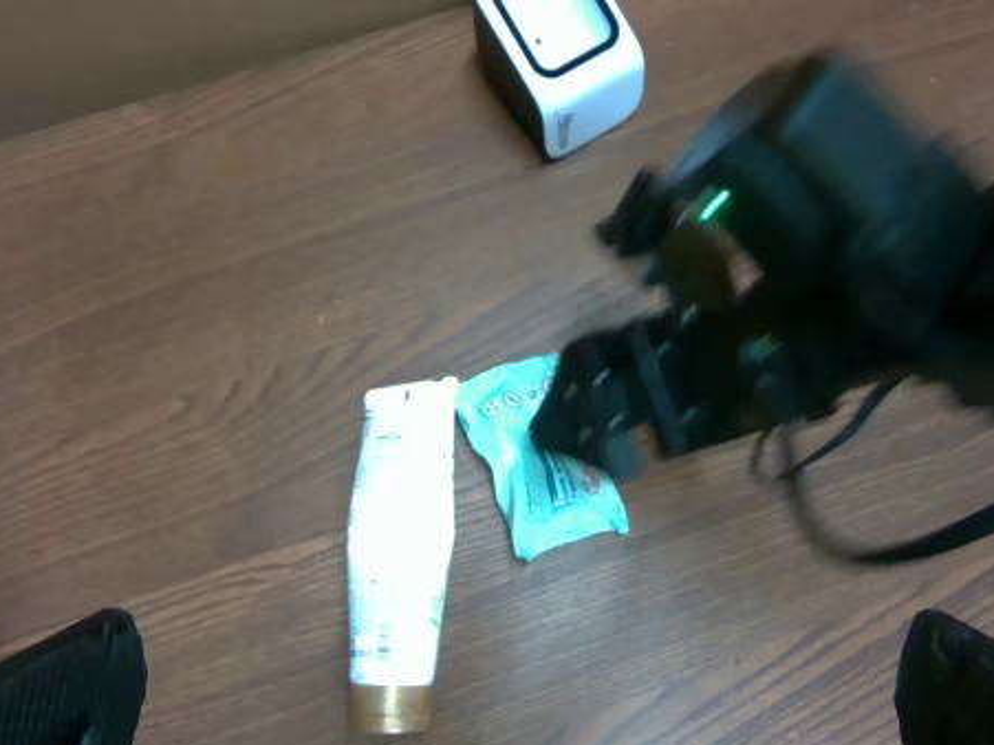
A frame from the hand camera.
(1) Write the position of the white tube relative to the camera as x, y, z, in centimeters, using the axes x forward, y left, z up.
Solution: (44.7, 6.7, -6.2)
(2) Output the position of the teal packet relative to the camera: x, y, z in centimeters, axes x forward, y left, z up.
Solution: (45.5, -3.1, -6.2)
